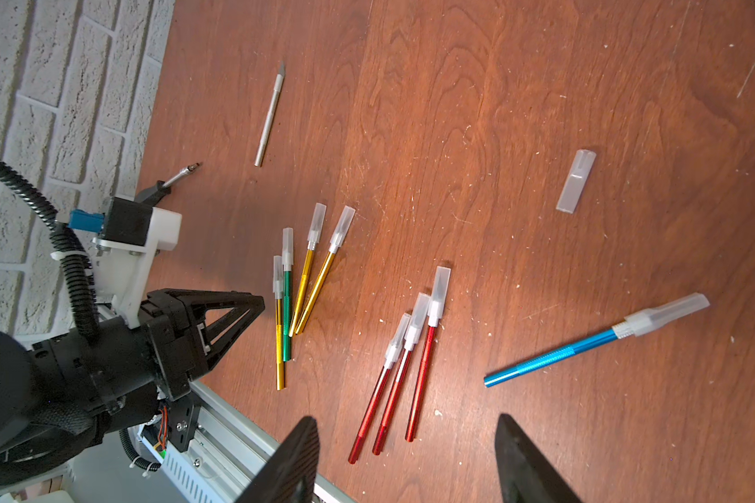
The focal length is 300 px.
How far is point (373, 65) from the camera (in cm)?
31.7
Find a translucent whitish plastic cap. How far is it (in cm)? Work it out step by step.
Location: (441, 277)
Endpoints: (432, 326), (443, 267)
Apparent size = sqrt((443 - 432)^2 + (326 - 267)^2) = 60 px
Physical size ≈ 4.8 cm
Depth = focal length * physical size / apparent size = 300 * 4.8 / 60 = 24.0 cm
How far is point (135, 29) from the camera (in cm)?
57.7
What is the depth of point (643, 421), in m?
0.188
